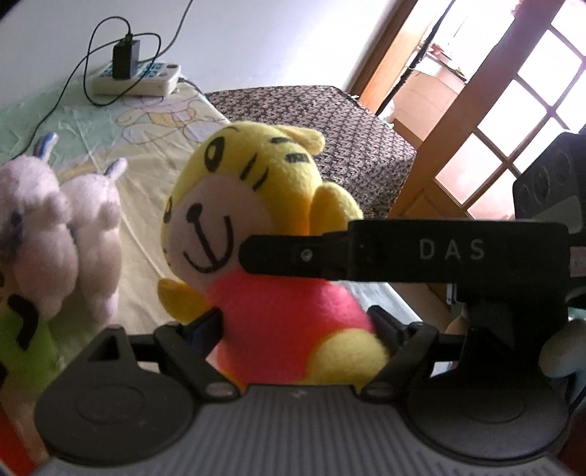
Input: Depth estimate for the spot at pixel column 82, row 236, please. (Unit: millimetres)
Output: 145 mm
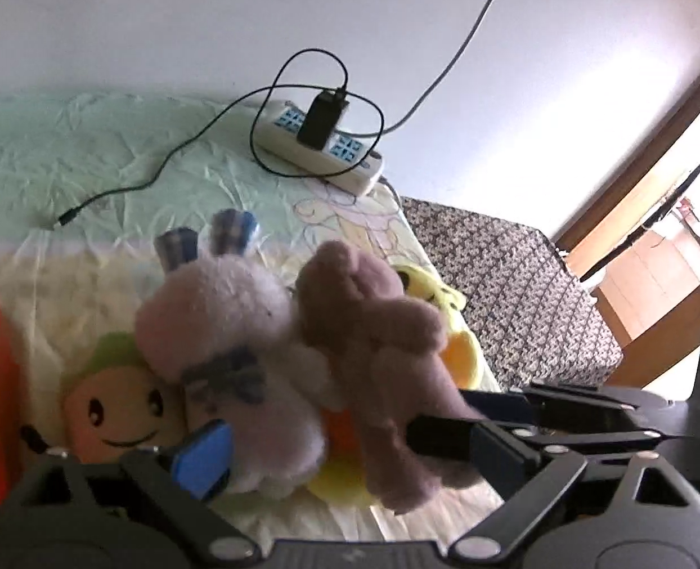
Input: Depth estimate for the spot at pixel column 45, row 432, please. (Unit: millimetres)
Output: 193 mm
